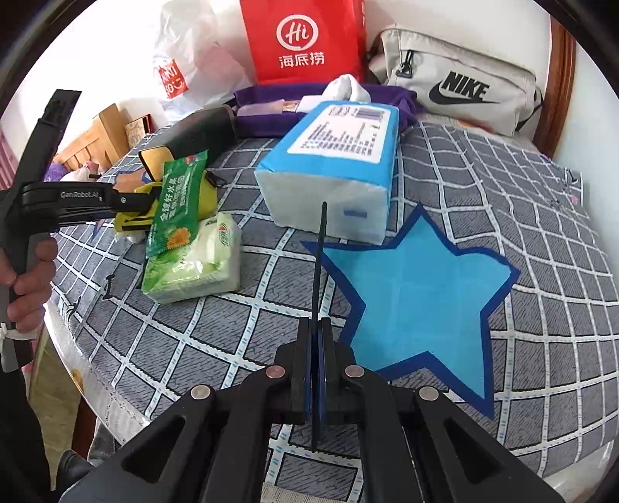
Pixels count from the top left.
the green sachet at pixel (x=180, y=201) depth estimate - 0.17 m
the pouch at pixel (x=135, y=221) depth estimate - 0.18 m
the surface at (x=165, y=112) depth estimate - 0.45 m
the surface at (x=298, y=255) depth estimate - 0.17 m
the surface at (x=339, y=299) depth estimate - 0.14 m
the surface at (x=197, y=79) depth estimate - 0.34 m
